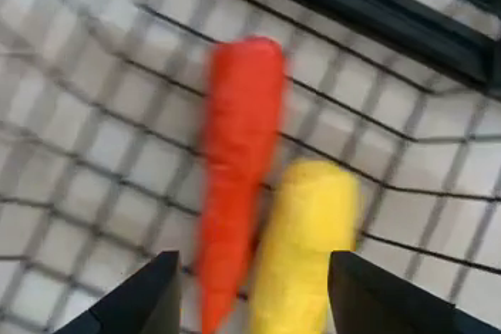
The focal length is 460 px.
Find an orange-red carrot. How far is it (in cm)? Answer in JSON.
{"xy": [248, 60], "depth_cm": 20.9}
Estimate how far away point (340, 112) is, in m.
0.252
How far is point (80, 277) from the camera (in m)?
0.235
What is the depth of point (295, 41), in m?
0.250
